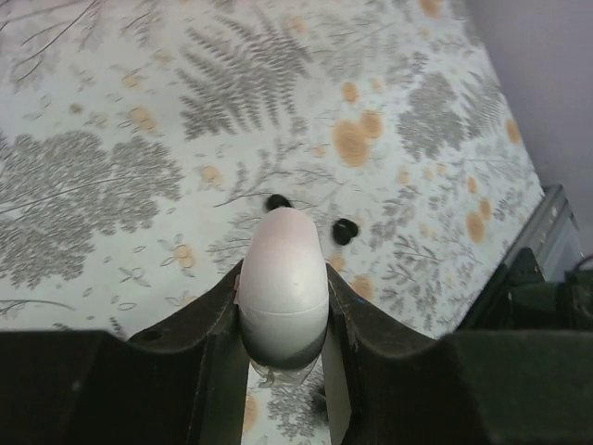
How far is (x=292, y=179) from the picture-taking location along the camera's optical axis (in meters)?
0.306

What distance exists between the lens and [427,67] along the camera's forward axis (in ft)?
1.493

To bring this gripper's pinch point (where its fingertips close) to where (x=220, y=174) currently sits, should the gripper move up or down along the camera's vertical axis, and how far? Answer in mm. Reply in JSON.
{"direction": "up", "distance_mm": 56}

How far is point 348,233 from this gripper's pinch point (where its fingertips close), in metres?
0.180

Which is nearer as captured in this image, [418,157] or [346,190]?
[346,190]

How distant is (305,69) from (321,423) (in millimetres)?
304

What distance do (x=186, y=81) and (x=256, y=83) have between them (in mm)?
60

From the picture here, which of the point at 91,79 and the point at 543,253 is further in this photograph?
the point at 543,253

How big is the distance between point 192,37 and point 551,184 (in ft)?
2.126

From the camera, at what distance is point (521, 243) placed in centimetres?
52.1

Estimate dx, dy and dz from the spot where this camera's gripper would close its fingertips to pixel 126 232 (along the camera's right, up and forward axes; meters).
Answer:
(-0.100, 0.014, 0.077)

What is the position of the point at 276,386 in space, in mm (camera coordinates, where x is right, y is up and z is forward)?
(-9, -118, 268)

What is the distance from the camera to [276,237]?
10.9 cm

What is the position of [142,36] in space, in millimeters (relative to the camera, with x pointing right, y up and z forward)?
(-103, 132, 252)

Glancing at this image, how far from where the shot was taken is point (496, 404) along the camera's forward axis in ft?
0.098

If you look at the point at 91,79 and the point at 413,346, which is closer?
the point at 413,346

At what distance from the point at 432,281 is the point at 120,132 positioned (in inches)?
12.97

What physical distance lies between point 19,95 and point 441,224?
1.308ft

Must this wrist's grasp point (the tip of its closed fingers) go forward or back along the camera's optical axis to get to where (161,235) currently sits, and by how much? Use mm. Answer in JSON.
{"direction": "forward", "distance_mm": 89}

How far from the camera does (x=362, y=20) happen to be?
0.395 metres

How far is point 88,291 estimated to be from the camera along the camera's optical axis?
0.687 feet

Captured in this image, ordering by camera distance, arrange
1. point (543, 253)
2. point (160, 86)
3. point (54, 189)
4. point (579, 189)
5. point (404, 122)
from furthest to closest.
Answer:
point (579, 189)
point (543, 253)
point (404, 122)
point (160, 86)
point (54, 189)

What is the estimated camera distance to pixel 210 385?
0.200 ft

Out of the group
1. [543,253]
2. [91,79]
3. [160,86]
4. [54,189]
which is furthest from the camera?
[543,253]

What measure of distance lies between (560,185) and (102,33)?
712 millimetres

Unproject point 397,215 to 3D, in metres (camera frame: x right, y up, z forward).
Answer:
(0.111, 0.011, 0.375)

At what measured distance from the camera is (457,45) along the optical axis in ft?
1.665
